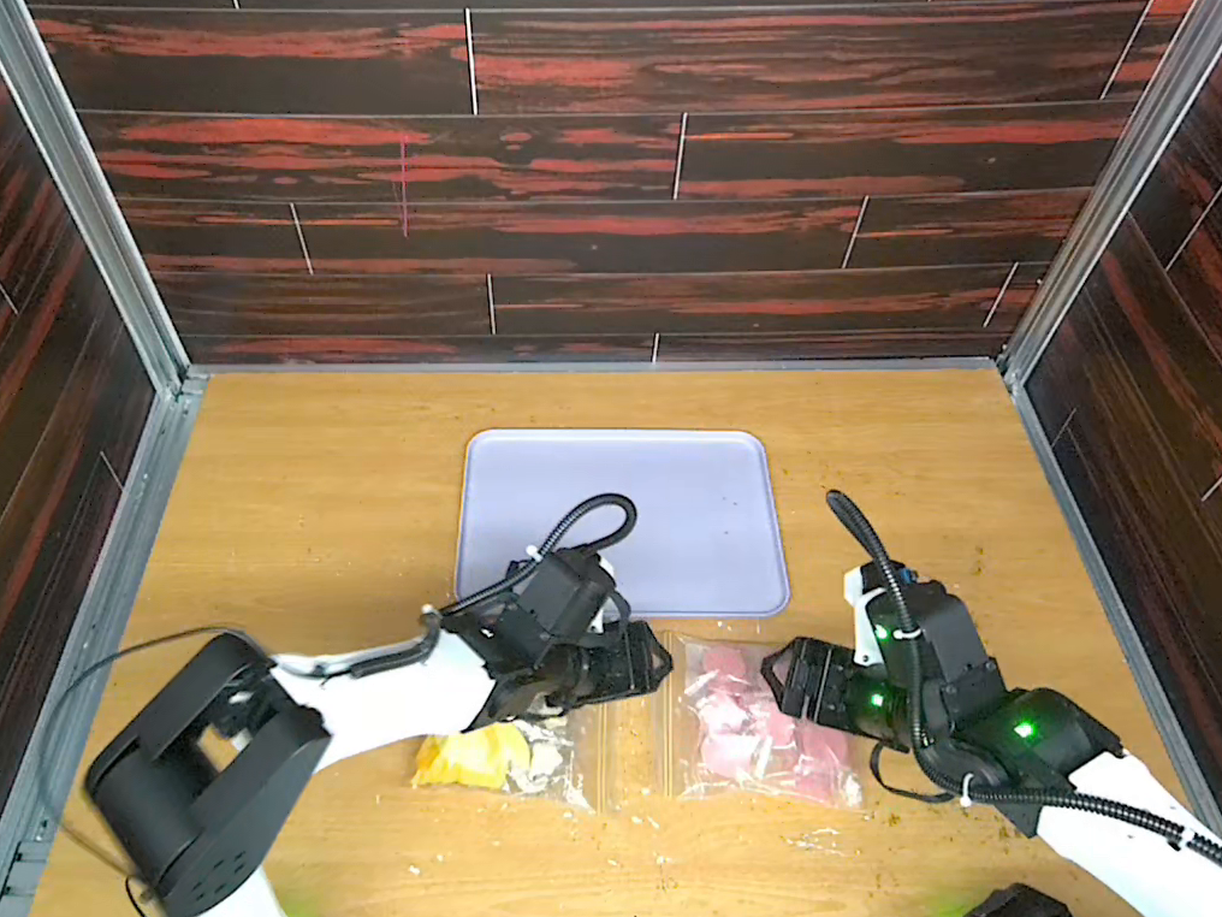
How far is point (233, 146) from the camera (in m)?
0.979
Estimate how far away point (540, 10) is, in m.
0.865
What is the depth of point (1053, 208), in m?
1.055
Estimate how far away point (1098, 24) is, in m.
0.877
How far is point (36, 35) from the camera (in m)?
0.894
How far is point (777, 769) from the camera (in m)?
0.864
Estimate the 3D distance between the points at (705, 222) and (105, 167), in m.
0.699
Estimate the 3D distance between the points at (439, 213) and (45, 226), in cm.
43.2
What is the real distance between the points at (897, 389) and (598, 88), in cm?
58.9
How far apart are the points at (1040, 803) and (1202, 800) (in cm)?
54.4
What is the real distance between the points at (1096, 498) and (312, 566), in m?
0.948
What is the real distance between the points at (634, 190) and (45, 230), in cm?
65.5
